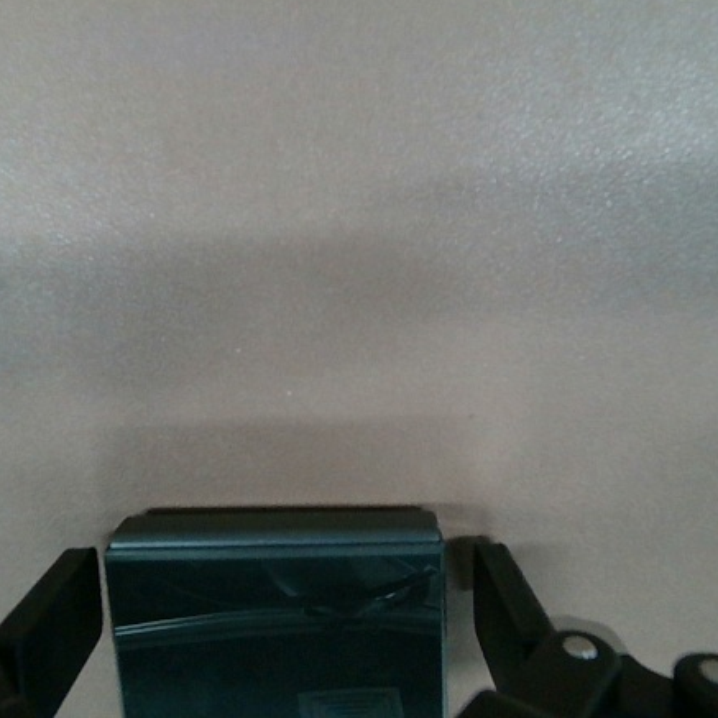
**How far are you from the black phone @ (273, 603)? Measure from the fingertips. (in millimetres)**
Distance is 35mm.

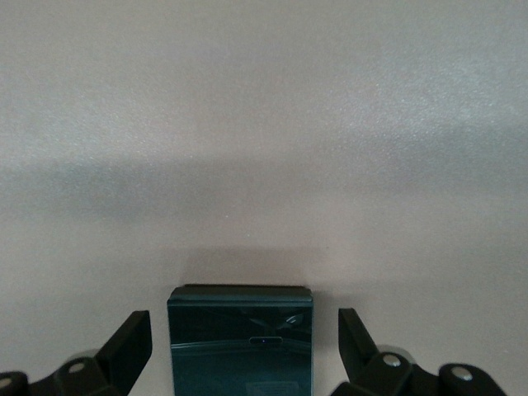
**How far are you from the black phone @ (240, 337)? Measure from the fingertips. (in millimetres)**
Distance is 14mm.

